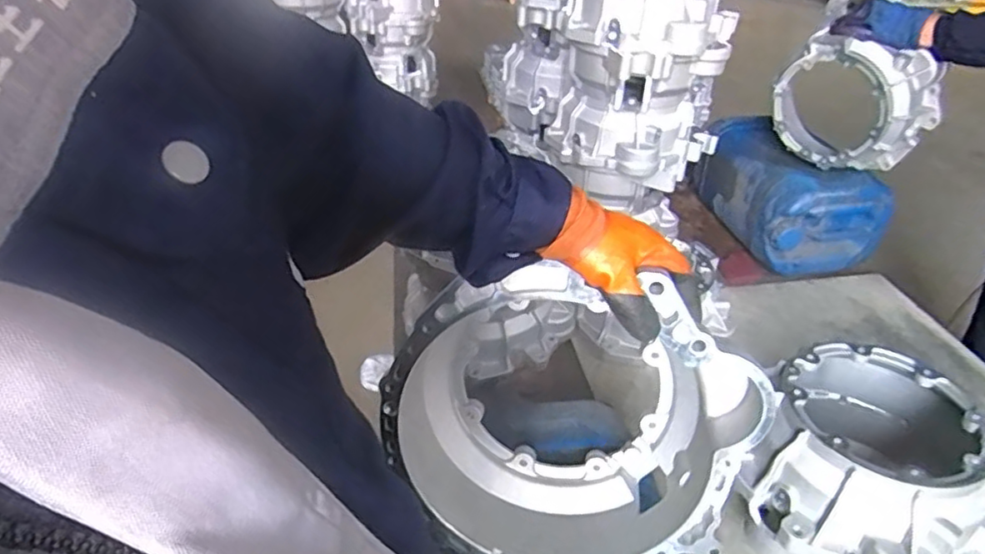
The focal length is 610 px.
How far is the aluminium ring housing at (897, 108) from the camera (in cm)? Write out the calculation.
Endpoints: (772, 99), (940, 99)
Actual size ≈ 36.2 cm
Size in the image = 940 − 772 = 168 px
Distance from the camera = focal length × actual size ÷ size in the image = 610 × 36.2 ÷ 168 = 131.4 cm
